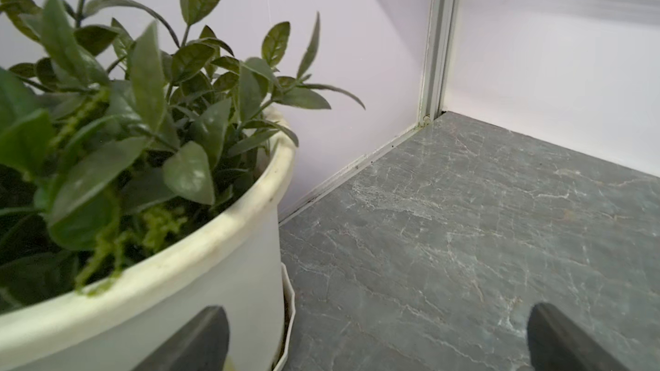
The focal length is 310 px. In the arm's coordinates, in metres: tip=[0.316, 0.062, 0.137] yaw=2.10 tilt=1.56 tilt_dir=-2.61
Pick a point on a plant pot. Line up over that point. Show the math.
Plant pot: at (16, 367)
Spot straight below the gripper: below the image
Error right in the image ≈ -0.100 m
Error up in the image ≈ -0.008 m (as if seen from straight overhead; perspective puts the point's pixel above the landing spot)
Image right, in the arm's axes = (cos(yaw), sin(yaw)) = (cos(2.10), sin(2.10)) = (-0.505, 0.863)
Image up, in the arm's axes = (-sin(yaw), cos(yaw)) = (-0.863, -0.505)
Move = error right * image right + error up * image up = -0.100 * (-0.505, 0.863) + (-0.008) * (-0.863, -0.505) = (0.057, -0.082) m
Target = tip + move = (0.316, 0.062) + (0.057, -0.082) = (0.373, -0.020) m
Distance to move = sqrt(0.057^2 + (-0.082)^2) = 0.100 m
Lined up before moving (within 0.02 m)? 0.100 >= 0.02, so no
